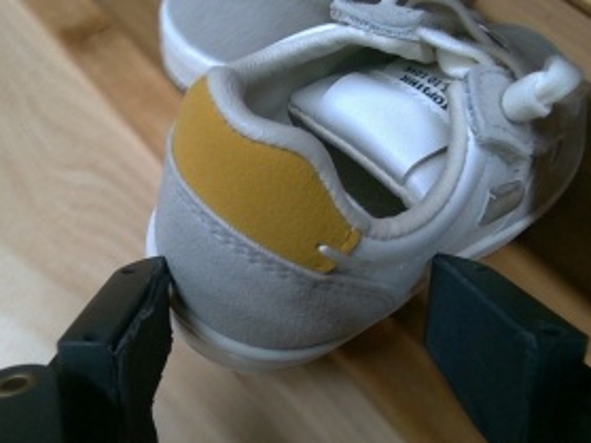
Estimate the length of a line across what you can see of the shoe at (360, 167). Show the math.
Real size ≈ 5.8 cm
Edge pixels: (284, 40), (424, 273)
Size in the image = sqrt((424 - 284)^2 + (273 - 40)^2) = 272 px
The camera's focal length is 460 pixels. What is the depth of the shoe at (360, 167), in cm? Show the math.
Depth = focal length * real size / size in the image = 460 * 5.8 / 272 = 9.8 cm
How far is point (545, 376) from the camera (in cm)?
6.7
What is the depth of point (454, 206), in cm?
9.3
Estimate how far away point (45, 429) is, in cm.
5.5
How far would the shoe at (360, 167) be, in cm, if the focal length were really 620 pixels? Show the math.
Depth = focal length * real size / size in the image = 620 * 5.8 / 272 = 13.2 cm
